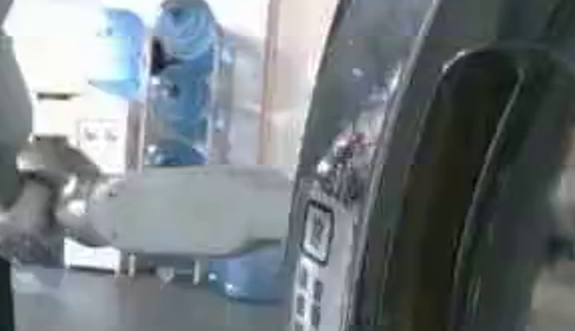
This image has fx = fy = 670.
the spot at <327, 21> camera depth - 3.52 m.
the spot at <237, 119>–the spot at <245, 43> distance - 0.39 m.
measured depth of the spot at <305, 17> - 3.54 m.
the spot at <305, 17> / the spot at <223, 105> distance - 0.61 m.
